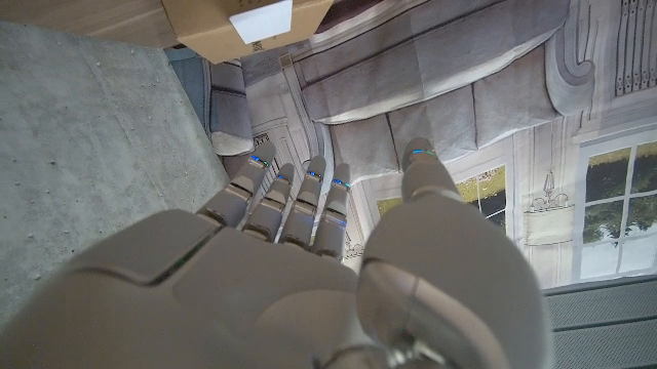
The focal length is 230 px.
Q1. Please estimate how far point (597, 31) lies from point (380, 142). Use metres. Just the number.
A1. 0.486

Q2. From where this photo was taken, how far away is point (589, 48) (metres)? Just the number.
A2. 0.491

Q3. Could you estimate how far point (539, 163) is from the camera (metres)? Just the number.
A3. 0.593

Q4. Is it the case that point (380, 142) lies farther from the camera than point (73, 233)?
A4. Yes

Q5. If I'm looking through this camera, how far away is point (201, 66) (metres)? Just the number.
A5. 0.514

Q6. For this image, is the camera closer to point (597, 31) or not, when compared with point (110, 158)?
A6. No

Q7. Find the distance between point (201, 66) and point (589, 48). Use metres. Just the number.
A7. 0.849

